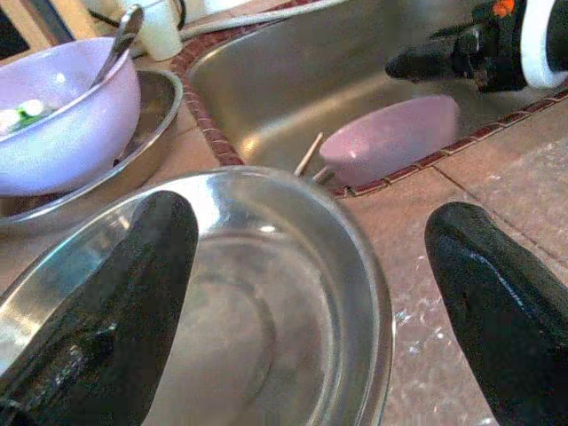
Please give distance of the surface at (x=496, y=409) from the surface at (x=505, y=216). Report lengths in mm. A rough figure will do.
The real-world distance between the surface at (x=496, y=409) and the surface at (x=505, y=216) is approximately 112 mm.
How far does the camera sit from the surface at (x=278, y=115)? Report lengths in mm. A rough figure will do.
Looking through the camera, the surface at (x=278, y=115) is about 491 mm away.
Order the surface at (x=505, y=216) and the surface at (x=496, y=409) by distance to the camera: which is closest?
Of the two, the surface at (x=505, y=216) and the surface at (x=496, y=409), the one nearest the camera is the surface at (x=496, y=409).
Estimate how far the surface at (x=307, y=253) lies from the surface at (x=409, y=63) in the physical scene. Report lengths in mm. A rough figure will do.
The real-world distance between the surface at (x=409, y=63) and the surface at (x=307, y=253) is approximately 194 mm.
